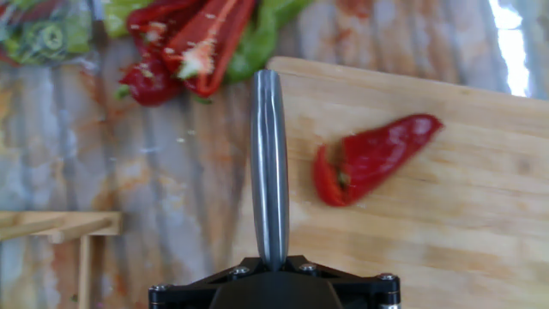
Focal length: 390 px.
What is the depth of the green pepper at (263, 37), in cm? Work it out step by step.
Physical size ≈ 3.3 cm
Edge pixels: (247, 25), (275, 46)
Size in the image = √((275 − 247)² + (46 − 25)²) = 35 px
Depth = focal length × physical size / size in the image = 390 × 3.3 / 35 = 36.8 cm
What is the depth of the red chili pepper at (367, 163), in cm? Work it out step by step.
Physical size ≈ 11.5 cm
Edge pixels: (315, 182), (429, 141)
Size in the image = √((429 − 315)² + (182 − 141)²) = 121 px
Depth = focal length × physical size / size in the image = 390 × 11.5 / 121 = 37.1 cm
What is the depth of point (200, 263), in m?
0.378
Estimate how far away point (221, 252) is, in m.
0.378
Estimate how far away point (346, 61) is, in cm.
40.0
